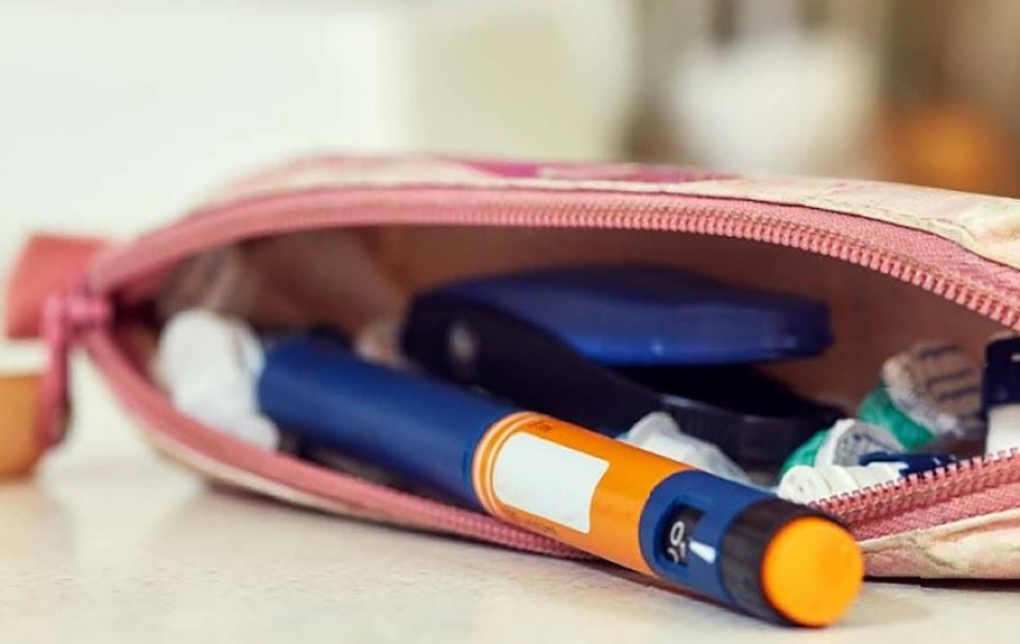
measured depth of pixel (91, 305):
64.0 centimeters
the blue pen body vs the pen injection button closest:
the pen injection button
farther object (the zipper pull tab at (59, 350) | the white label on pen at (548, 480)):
the zipper pull tab
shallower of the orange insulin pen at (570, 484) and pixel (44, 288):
the orange insulin pen at (570, 484)
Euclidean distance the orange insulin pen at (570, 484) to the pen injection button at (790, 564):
6.2 centimeters
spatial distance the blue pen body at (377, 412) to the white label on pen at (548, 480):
7.9 centimeters
